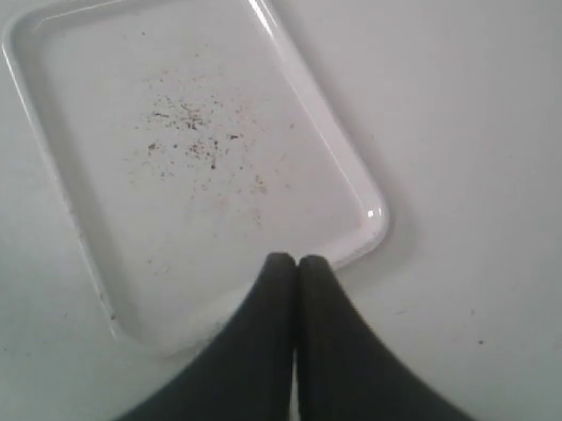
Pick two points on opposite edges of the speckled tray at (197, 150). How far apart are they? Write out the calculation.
Real size ~ 19.0 cm
Edge pixels: (65, 198), (322, 98)
Apparent size = sqrt((322 - 65)**2 + (198 - 98)**2) = 276 px
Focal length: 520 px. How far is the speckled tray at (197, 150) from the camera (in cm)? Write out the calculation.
Depth = focal length * real size / apparent size = 520 * 19.0 / 276 = 35.8 cm
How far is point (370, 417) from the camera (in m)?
0.062
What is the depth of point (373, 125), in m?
0.404
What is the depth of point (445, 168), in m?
0.401
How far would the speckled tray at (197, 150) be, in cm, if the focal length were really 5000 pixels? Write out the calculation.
Depth = focal length * real size / apparent size = 5000 * 19.0 / 276 = 344.2 cm
